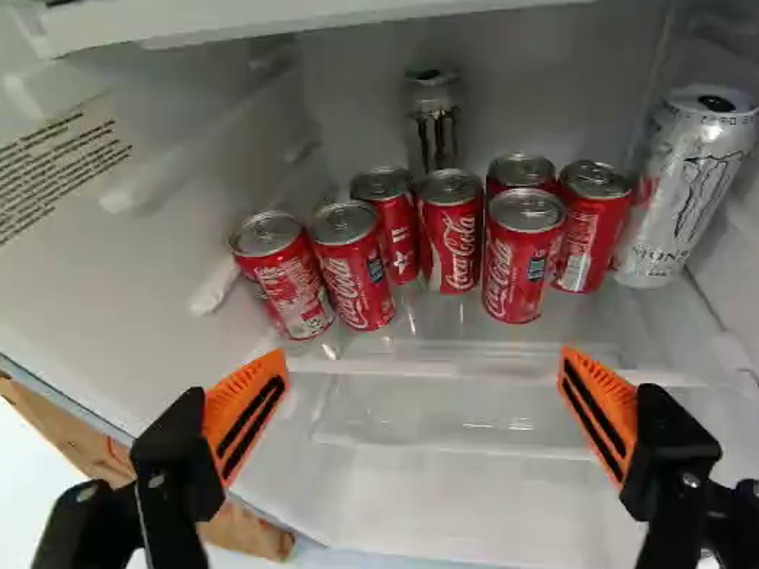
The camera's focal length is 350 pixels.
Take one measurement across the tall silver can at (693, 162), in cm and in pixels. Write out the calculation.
Real size ≈ 15.1 cm
Endpoints: (660, 285), (714, 86)
Size in pixels = √((714 - 660)² + (285 - 86)²) = 206 px
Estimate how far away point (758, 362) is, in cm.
24.5
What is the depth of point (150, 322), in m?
0.206
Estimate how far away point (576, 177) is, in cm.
27.1
